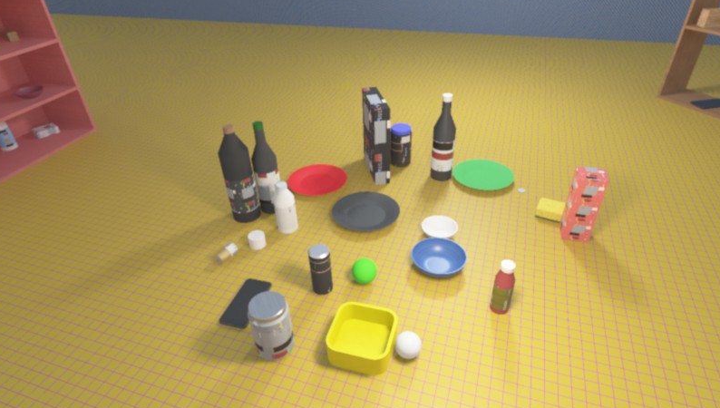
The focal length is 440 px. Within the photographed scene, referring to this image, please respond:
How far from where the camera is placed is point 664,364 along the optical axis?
939mm

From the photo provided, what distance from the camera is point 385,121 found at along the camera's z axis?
4.673 feet

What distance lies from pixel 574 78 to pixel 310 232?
1.80 meters

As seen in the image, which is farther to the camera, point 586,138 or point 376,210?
point 586,138

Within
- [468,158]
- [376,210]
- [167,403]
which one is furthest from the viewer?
[468,158]

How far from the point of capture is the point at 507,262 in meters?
1.00

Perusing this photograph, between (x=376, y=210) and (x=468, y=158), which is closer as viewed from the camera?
(x=376, y=210)

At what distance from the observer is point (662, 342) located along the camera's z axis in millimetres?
984

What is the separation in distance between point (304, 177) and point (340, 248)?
1.391 feet

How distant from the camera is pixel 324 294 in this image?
1124 millimetres

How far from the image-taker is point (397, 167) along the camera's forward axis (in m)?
1.65

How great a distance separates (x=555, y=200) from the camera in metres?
1.39

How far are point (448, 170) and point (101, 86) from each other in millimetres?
2089

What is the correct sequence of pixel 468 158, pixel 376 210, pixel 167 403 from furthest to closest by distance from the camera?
pixel 468 158
pixel 376 210
pixel 167 403

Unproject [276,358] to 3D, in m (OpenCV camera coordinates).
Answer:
(-0.184, 0.339, 0.964)

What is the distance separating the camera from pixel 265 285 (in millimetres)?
1156

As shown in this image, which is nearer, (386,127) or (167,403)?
(167,403)

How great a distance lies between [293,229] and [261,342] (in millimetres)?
465

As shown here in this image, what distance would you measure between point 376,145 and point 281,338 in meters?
0.75

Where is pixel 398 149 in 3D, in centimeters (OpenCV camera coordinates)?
(13.9, -19.8, 160.2)

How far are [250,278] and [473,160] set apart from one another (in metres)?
0.92

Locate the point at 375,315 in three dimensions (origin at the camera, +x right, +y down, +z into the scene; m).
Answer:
(0.037, 0.262, 1.032)

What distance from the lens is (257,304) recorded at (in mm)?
928
